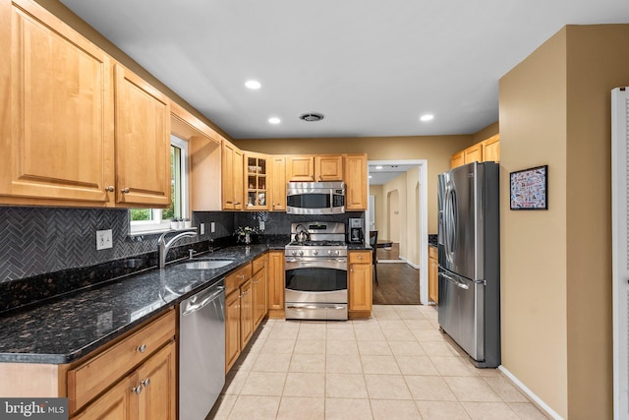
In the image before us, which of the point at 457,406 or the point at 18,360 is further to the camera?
the point at 457,406

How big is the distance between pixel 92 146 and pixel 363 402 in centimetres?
228

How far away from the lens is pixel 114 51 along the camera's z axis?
1.96 meters

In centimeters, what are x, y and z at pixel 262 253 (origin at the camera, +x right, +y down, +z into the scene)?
(-60, 51, 335)

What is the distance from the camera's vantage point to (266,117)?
11.2 feet

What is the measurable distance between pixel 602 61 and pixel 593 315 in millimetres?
1573

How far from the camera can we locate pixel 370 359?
8.66 feet

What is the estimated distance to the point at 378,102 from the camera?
2.97 metres

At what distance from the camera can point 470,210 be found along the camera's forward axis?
8.30 feet

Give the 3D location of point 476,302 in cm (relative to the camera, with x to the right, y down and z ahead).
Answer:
(141, 80, 249)

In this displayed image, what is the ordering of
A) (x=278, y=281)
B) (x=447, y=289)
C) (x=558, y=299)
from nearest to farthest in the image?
(x=558, y=299) < (x=447, y=289) < (x=278, y=281)

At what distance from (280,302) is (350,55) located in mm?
2875

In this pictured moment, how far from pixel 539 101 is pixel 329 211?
8.11 ft

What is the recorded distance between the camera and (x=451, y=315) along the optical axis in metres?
2.88

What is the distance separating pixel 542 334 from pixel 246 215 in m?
3.63

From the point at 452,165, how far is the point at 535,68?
2125 millimetres

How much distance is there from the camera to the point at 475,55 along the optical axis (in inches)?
83.4

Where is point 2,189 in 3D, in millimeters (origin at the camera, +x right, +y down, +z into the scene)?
(-1037, -69, 951)

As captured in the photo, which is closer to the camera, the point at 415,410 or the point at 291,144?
the point at 415,410

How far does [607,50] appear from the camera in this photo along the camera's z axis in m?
1.78

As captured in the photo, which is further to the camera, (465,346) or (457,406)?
(465,346)

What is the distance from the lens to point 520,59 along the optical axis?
85.6 inches

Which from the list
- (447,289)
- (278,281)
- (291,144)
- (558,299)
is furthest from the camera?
(291,144)
